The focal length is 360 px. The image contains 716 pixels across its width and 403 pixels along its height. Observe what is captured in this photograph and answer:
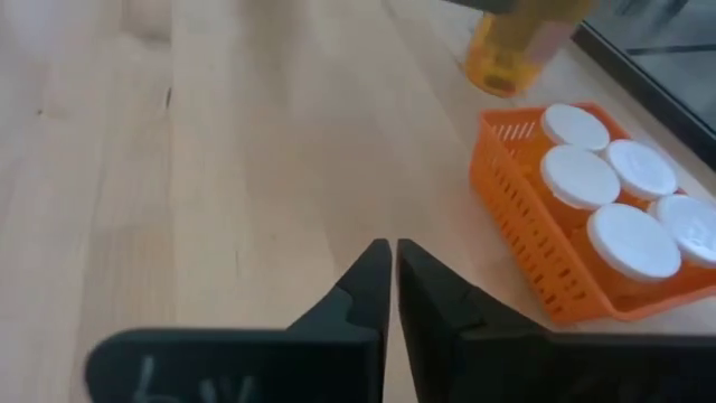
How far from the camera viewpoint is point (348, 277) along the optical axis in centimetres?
7.9

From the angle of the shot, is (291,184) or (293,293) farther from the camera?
(291,184)

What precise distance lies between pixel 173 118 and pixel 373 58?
200 millimetres

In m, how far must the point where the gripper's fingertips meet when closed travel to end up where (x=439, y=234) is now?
0.15

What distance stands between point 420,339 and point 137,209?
0.714 feet

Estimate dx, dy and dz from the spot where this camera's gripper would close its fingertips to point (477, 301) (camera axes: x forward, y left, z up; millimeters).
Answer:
(-41, -12, 0)

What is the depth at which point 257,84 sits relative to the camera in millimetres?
321

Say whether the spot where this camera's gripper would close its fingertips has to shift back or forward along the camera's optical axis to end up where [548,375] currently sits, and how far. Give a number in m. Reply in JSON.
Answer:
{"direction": "back", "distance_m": 0.072}

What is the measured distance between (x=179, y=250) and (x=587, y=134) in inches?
10.84

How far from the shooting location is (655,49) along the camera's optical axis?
2.47 m

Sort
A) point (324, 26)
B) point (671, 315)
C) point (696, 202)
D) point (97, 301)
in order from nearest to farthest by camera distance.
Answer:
point (97, 301) < point (696, 202) < point (671, 315) < point (324, 26)

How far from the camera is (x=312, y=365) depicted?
3.4 cm

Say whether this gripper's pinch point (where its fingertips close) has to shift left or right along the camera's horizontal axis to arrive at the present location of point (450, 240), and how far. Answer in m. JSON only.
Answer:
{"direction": "right", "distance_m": 0.054}

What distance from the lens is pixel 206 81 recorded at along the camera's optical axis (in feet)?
1.03

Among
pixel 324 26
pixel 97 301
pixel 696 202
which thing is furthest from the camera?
pixel 324 26

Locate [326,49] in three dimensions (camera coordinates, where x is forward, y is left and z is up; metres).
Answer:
(0.369, 0.032, 0.153)

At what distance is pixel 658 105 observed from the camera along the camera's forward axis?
1.243 ft

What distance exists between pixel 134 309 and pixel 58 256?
5.8cm

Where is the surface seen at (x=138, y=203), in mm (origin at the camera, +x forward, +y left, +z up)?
(235, 143, -2)

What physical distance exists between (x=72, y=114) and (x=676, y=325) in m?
0.45

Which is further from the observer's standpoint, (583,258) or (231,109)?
(231,109)

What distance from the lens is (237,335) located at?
0.04 meters

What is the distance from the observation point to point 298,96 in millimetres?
320

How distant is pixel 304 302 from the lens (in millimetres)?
213

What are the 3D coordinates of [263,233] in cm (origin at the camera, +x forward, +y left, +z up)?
(23.5, 6.1, -2.1)

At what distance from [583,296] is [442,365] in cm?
17.2

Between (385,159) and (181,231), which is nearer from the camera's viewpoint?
(181,231)
